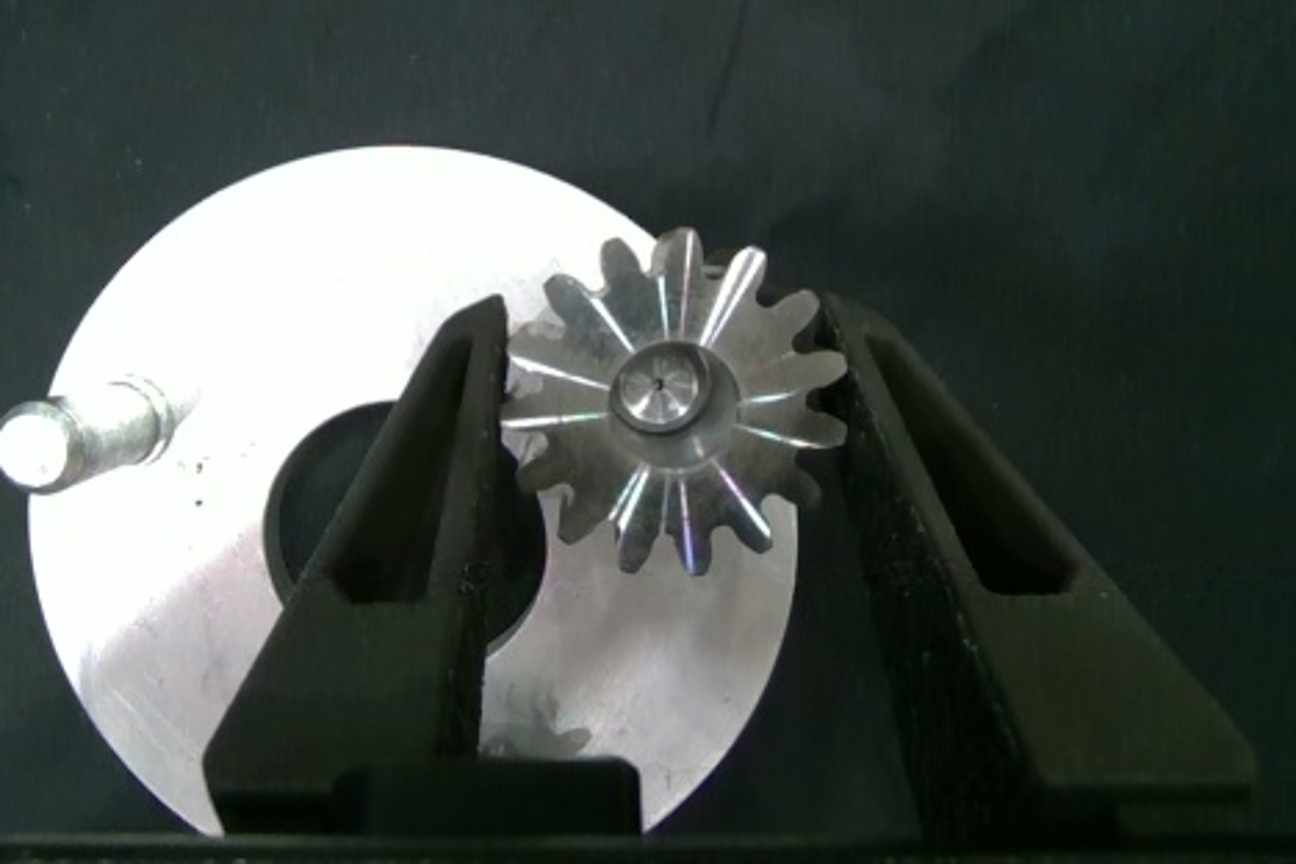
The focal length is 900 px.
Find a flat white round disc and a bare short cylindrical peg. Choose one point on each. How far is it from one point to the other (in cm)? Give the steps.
Flat white round disc: at (236, 311), depth ≈ 15.3 cm
Bare short cylindrical peg: at (81, 436), depth ≈ 13.1 cm
Gap across the image ≈ 2.4 cm
Depth gap = 15.3 − 13.1 = 2.2 cm
Total distance = √(gap across the image² + depth gap²) = √(2.4² + 2.2²) = 3.3 cm
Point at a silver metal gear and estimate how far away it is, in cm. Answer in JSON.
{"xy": [663, 400], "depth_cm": 10.6}
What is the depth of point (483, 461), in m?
0.092
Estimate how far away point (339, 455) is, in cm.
16.2
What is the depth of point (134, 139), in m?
0.158
